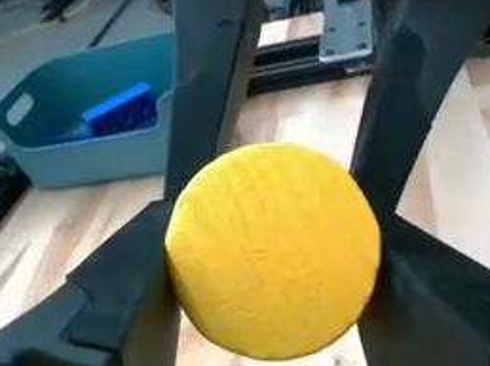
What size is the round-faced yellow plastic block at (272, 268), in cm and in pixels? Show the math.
True span ≈ 2.9 cm
Endpoints: (272, 145), (272, 359)
Span in the image = 359 − 145 = 214 px
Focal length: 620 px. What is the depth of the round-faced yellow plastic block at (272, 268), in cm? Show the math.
Distance = focal length × true span ÷ span in the image = 620 × 2.9 ÷ 214 = 8.4 cm
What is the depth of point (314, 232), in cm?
8.4
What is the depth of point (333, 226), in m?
0.08
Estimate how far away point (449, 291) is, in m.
0.07
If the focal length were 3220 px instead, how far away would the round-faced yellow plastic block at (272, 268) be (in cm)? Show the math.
Distance = focal length × true span ÷ span in the image = 3220 × 2.9 ÷ 214 = 43.6 cm
